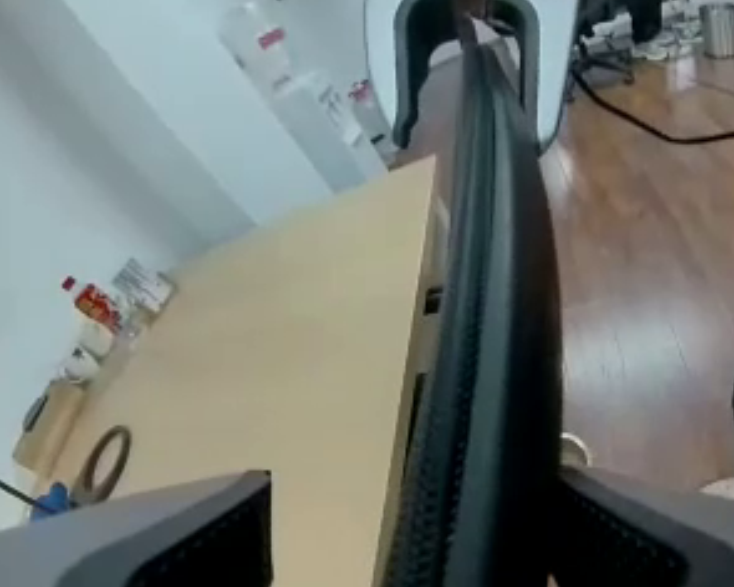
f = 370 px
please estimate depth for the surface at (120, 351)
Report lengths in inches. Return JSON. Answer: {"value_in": 34.6}
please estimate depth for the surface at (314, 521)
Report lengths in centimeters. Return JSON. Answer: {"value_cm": 31.2}
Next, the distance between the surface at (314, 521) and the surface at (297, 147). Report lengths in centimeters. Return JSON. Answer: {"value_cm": 165.1}
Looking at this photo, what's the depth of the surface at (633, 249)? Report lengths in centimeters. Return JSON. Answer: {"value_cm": 109.7}
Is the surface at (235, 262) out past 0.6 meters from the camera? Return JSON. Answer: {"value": true}
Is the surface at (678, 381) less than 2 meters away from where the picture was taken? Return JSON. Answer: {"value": true}
